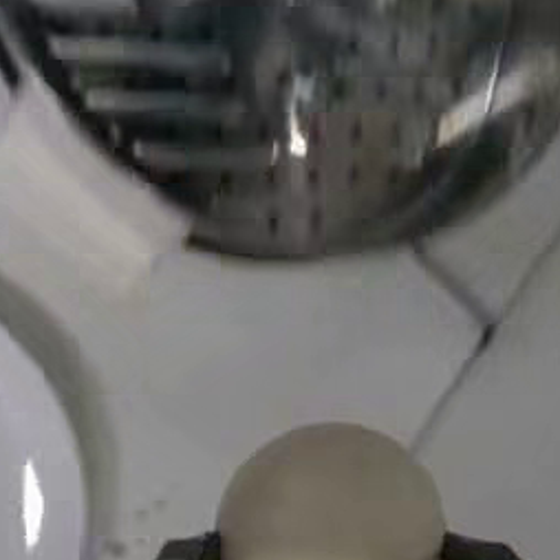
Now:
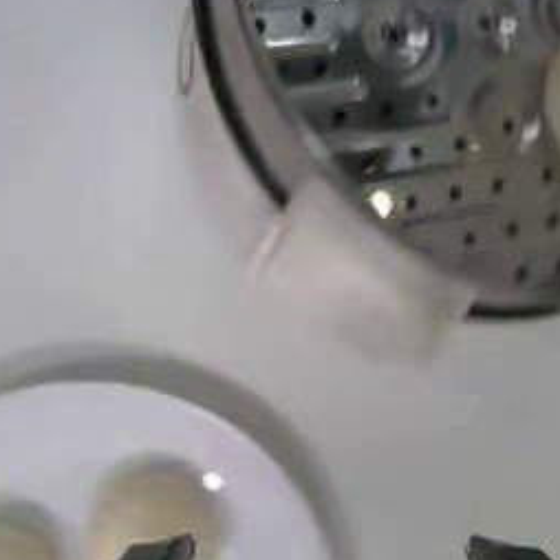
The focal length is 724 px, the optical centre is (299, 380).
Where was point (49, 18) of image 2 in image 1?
out of view
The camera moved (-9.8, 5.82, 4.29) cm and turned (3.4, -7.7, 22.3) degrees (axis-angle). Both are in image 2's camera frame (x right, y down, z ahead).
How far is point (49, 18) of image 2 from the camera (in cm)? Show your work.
Match in image 1: out of view, so can't triangulate
Depth by eye ≈ 43.9 cm
